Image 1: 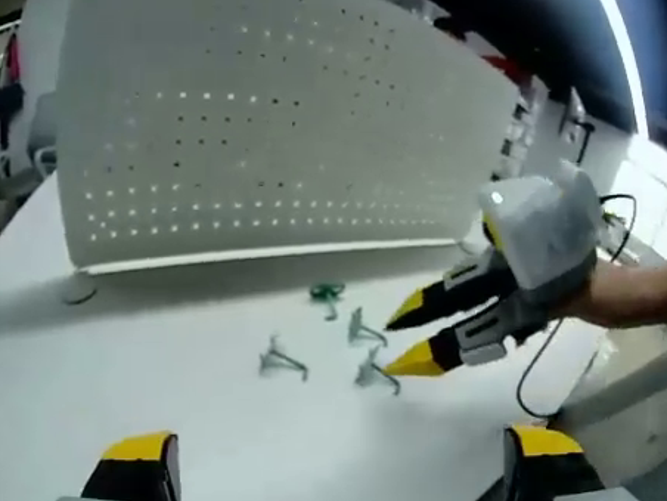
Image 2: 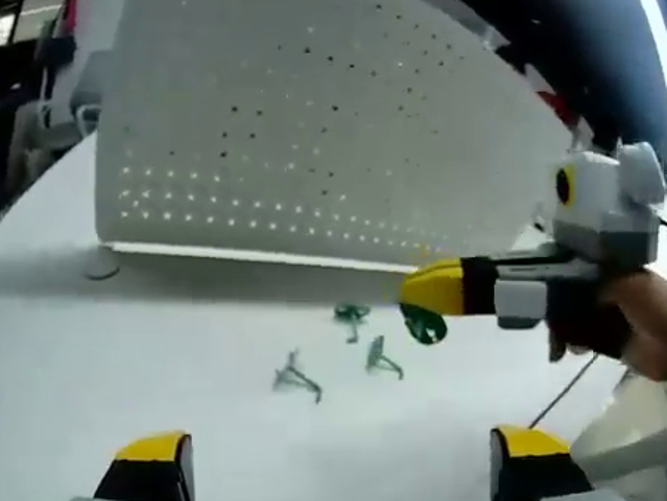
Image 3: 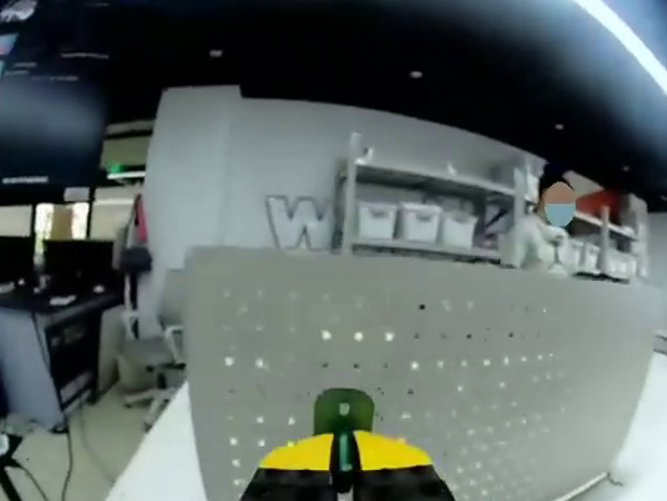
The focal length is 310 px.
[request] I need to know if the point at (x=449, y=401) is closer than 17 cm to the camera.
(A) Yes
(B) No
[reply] (B) No
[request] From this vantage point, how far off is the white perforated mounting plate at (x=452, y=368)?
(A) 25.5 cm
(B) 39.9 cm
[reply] (A) 25.5 cm
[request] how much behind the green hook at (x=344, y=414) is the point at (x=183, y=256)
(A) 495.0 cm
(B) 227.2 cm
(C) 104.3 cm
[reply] (B) 227.2 cm
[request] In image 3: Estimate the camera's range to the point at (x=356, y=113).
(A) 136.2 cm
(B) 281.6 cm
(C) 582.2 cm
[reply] (B) 281.6 cm
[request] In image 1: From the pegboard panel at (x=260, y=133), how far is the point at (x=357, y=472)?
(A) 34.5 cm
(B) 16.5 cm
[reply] (A) 34.5 cm
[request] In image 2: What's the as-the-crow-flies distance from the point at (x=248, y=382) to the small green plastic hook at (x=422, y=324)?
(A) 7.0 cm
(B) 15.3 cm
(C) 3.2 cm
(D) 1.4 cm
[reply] (B) 15.3 cm
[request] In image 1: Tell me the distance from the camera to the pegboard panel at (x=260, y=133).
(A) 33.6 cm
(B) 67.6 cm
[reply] (A) 33.6 cm
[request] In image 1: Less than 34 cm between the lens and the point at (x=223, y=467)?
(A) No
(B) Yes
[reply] (B) Yes
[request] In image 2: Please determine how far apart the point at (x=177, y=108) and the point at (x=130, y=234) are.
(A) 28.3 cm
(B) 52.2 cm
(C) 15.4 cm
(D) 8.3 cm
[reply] (C) 15.4 cm
